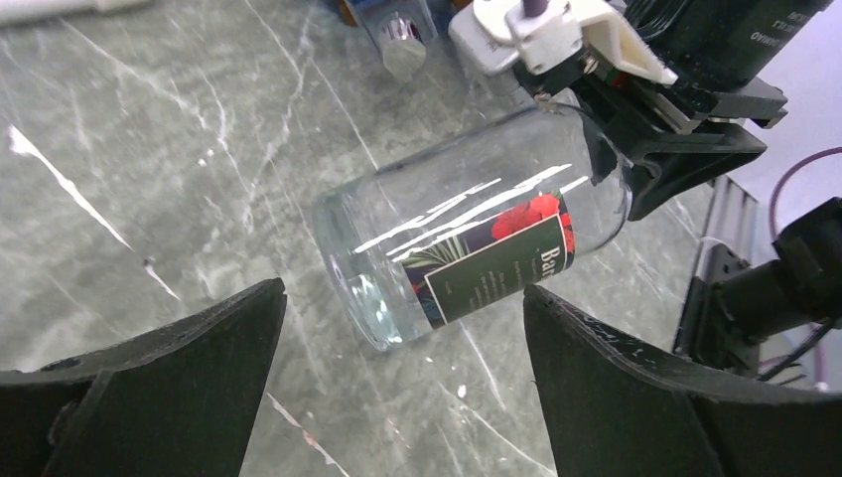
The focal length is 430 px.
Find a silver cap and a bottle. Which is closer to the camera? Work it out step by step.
Silver cap: pixel (401, 47), depth ≈ 31.4 cm
Bottle: pixel (472, 219), depth ≈ 19.4 cm
Depths: 19.4 < 31.4
Closer to the camera: bottle
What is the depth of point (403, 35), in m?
0.313
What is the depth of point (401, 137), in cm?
37.9
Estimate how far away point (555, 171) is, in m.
0.195
